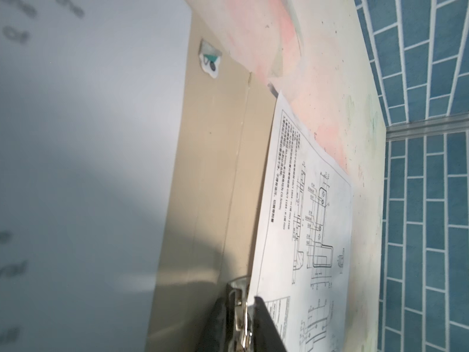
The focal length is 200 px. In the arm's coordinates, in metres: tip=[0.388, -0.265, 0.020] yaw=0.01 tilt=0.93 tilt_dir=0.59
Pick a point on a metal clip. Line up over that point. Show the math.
Metal clip: at (239, 304)
Spot straight below the gripper: (236, 304)
Offset right in the picture ≈ 0.002 m
Offset up in the picture ≈ 0.000 m
Picture right, in the arm's axes = (cos(yaw), sin(yaw)) = (cos(0.01), sin(0.01)) = (1.000, 0.010)
Picture up, in the arm's axes = (-sin(yaw), cos(yaw)) = (-0.010, 1.000)
Move = offset right × picture right + offset up × picture up = 0.002 × (1.000, 0.010) + 0.000 × (-0.010, 1.000) = (0.002, 0.000) m
Target = tip + move = (0.388, -0.265) + (0.002, 0.000) = (0.390, -0.265) m
Distance to move = √(0.002² + 0.000²) = 0.002 m
Lined up before the move (within 0.02 m)? 0.002 < 0.02, so yes
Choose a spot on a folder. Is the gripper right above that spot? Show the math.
Folder: at (216, 182)
Spot straight below the gripper: (236, 304)
Offset right in the picture ≈ -0.006 m
Offset up in the picture ≈ 0.054 m
Picture right, in the arm's axes = (cos(yaw), sin(yaw)) = (cos(0.01), sin(0.01)) = (1.000, 0.010)
Picture up, in the arm's axes = (-sin(yaw), cos(yaw)) = (-0.010, 1.000)
Move = offset right × picture right + offset up × picture up = -0.006 × (1.000, 0.010) + 0.054 × (-0.010, 1.000) = (-0.007, 0.054) m
Target = tip + move = (0.388, -0.265) + (-0.007, 0.054) = (0.381, -0.211) m
Distance to move = √((-0.007)² + 0.054²) = 0.054 m
Lined up (within 0.02 m)? 0.054 ≥ 0.02, so no
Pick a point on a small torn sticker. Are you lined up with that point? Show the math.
Small torn sticker: at (210, 62)
Spot straight below the gripper: (236, 304)
Offset right in the picture ≈ -0.009 m
Offset up in the picture ≈ 0.106 m
Picture right, in the arm's axes = (cos(yaw), sin(yaw)) = (cos(0.01), sin(0.01)) = (1.000, 0.010)
Picture up, in the arm's axes = (-sin(yaw), cos(yaw)) = (-0.010, 1.000)
Move = offset right × picture right + offset up × picture up = -0.009 × (1.000, 0.010) + 0.106 × (-0.010, 1.000) = (-0.010, 0.106) m
Target = tip + move = (0.388, -0.265) + (-0.010, 0.106) = (0.378, -0.159) m
Distance to move = √((-0.010)² + 0.106²) = 0.106 m
Lined up (within 0.02 m)? 0.106 ≥ 0.02, so no
